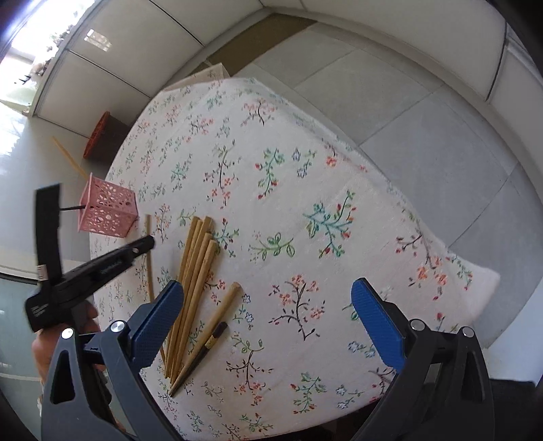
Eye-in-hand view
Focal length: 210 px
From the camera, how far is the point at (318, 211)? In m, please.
0.171 m.
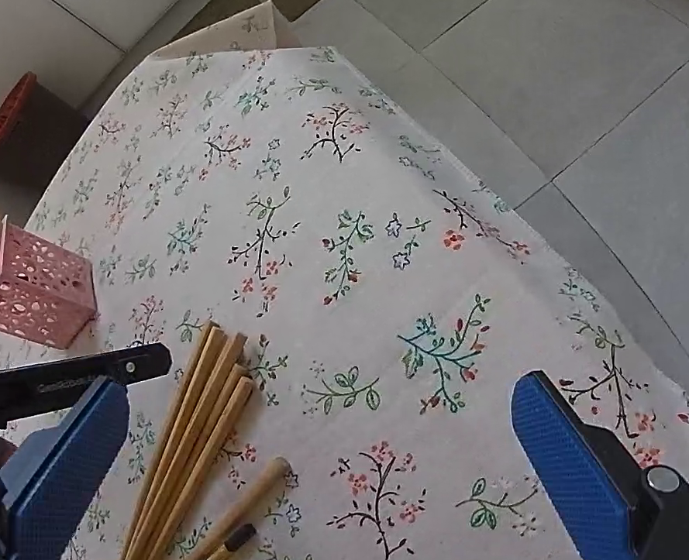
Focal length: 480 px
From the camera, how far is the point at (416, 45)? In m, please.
0.644 m.
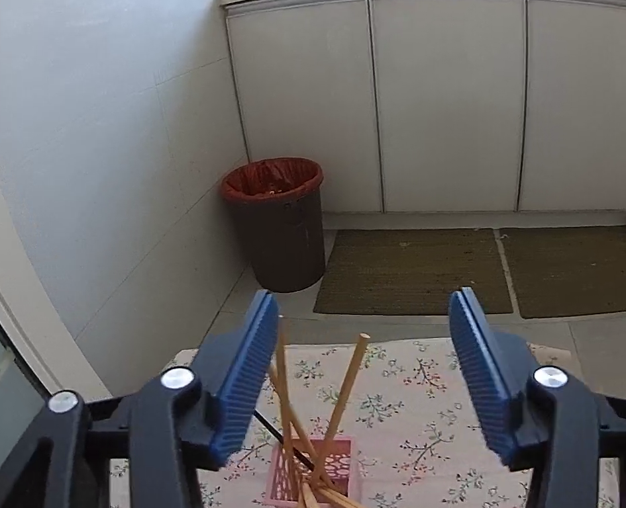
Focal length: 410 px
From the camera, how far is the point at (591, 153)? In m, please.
0.925 m.
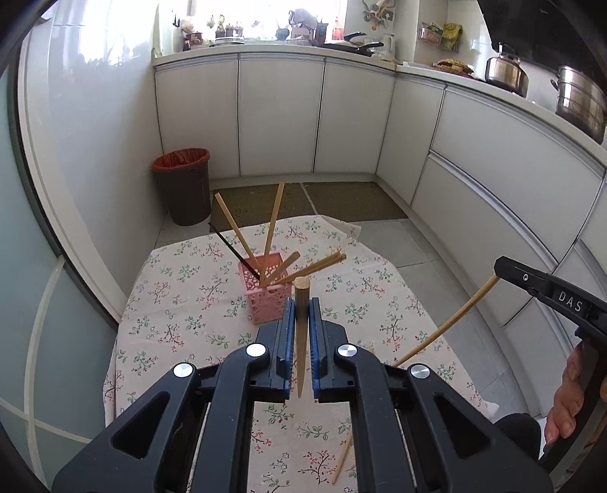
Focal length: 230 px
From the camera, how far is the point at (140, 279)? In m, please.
0.429 m.
